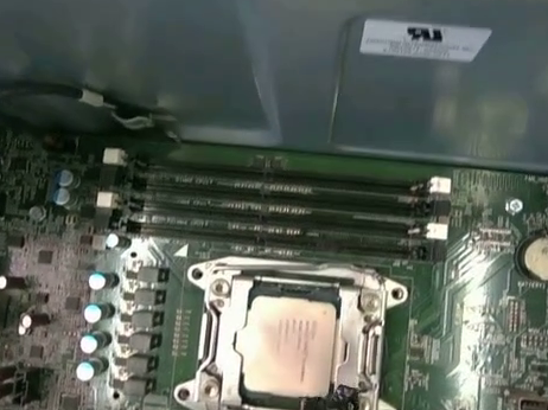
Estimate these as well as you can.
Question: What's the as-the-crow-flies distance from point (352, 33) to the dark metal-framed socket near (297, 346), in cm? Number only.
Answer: 13.9

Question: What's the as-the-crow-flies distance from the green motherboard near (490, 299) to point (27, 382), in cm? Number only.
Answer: 21.8

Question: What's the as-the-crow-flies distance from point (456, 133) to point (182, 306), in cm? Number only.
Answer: 14.5

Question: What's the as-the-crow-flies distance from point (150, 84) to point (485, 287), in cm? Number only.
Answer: 17.2

